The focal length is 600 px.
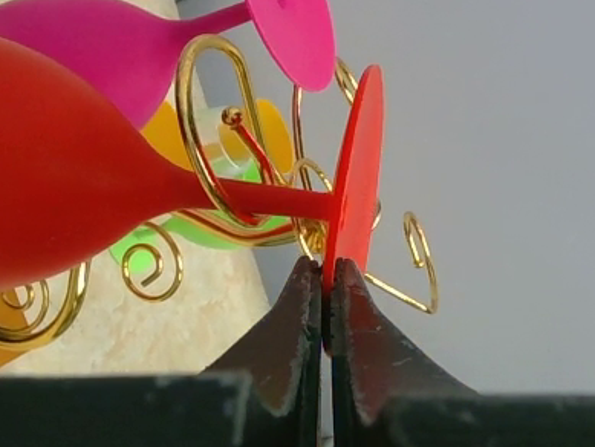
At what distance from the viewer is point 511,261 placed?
2.597 ft

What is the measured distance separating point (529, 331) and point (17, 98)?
2.542ft

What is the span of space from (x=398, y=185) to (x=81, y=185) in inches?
27.82

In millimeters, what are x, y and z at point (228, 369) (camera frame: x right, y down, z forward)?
(-9, 20, 82)

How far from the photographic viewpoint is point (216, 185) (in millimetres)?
155

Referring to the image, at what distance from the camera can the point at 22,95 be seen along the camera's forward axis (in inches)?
6.00

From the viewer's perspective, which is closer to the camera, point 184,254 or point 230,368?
point 230,368

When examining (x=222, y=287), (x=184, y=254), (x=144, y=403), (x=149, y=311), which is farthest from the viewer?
(x=222, y=287)

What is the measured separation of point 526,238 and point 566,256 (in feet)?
0.180

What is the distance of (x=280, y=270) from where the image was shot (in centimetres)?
89.1

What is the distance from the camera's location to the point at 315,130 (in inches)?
33.95

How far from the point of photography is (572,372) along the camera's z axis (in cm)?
78.8

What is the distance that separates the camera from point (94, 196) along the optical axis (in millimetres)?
156

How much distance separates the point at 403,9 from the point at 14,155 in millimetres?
722

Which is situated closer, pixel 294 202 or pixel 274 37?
pixel 294 202

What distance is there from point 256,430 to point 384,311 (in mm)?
848

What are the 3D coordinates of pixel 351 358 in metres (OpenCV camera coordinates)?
(0.008, 0.019, 0.085)

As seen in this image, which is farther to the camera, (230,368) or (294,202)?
(294,202)

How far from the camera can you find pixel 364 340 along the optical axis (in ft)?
0.307

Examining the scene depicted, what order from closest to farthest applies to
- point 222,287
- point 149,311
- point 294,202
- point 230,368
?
point 230,368 < point 294,202 < point 149,311 < point 222,287

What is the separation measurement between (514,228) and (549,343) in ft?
0.533

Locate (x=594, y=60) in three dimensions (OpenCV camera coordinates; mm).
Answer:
(366, -201, 708)

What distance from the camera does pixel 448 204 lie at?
0.810 meters
